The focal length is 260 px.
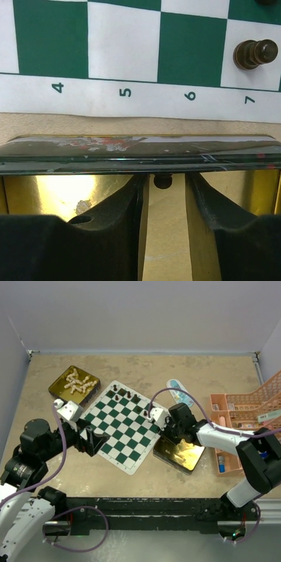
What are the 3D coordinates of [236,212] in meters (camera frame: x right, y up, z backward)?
(0.030, -0.023, -0.076)

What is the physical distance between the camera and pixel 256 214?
6.35 inches

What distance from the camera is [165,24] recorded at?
13.6cm

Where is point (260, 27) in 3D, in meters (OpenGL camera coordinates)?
(0.068, 0.064, -0.137)

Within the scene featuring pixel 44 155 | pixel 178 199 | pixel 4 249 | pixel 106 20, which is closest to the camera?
pixel 4 249

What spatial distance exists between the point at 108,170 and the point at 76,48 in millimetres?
74

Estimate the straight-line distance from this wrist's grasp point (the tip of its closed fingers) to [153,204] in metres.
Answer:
0.027

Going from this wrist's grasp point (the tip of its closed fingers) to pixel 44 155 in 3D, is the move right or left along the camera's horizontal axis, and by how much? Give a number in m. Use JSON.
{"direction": "left", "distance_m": 0.056}

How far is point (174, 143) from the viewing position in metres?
0.130

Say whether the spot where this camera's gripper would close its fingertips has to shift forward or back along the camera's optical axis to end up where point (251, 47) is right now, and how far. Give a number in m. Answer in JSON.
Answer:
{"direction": "back", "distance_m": 0.024}

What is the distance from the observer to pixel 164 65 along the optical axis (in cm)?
14.1

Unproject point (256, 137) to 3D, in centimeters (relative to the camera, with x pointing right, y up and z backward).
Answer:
(7.0, 0.2, -14.6)

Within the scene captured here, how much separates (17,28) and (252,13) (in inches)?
4.88

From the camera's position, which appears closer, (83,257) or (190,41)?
(83,257)

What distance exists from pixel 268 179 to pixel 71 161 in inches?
4.58

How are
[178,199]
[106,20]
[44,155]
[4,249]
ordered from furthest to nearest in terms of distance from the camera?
1. [178,199]
2. [106,20]
3. [44,155]
4. [4,249]

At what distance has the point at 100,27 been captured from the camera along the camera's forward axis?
0.444 feet

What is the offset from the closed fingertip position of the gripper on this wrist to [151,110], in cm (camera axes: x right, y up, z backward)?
(-0.9, 3.5, 0.2)

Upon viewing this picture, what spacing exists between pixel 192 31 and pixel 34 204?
13.5 cm

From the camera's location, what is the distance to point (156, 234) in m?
0.167

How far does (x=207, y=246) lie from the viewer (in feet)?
0.193

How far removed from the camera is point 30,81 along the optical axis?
14.2 centimetres

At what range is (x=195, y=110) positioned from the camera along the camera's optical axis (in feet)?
0.485

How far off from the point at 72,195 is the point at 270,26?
0.151 meters

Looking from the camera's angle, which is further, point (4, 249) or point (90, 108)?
point (90, 108)

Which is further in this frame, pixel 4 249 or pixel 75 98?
pixel 75 98

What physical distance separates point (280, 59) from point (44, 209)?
16.7 centimetres
